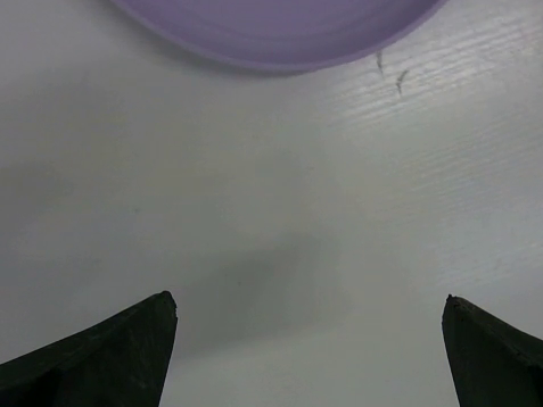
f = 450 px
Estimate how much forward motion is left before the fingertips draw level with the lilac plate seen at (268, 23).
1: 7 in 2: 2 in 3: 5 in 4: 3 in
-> 3
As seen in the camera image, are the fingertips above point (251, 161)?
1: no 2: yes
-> 1
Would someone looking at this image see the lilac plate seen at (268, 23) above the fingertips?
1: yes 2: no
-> 1
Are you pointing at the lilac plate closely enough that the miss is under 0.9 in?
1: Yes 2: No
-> 2
